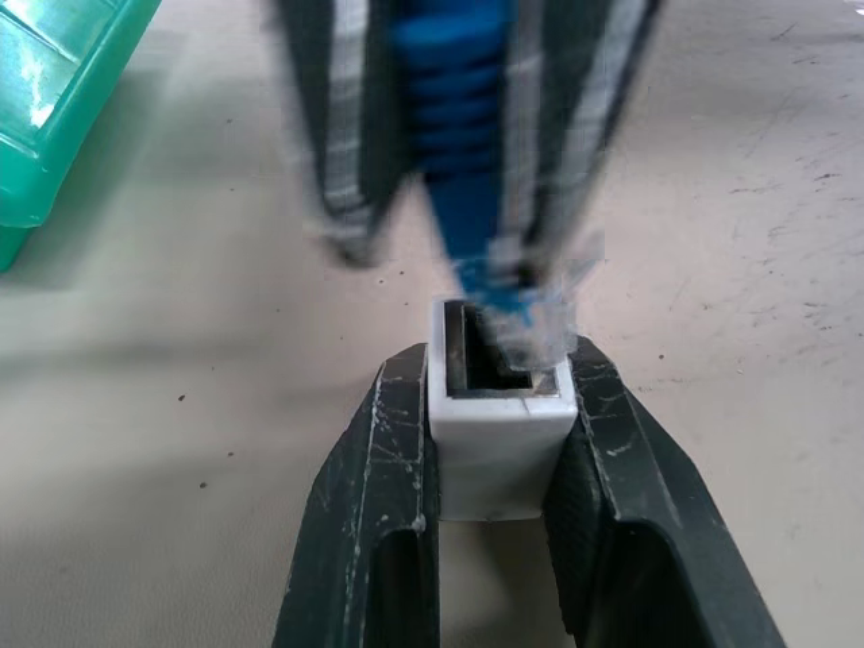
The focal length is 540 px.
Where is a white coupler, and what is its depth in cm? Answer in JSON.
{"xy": [498, 447], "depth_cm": 7.1}
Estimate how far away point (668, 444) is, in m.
0.067
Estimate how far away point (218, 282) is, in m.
0.118
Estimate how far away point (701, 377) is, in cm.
10.2
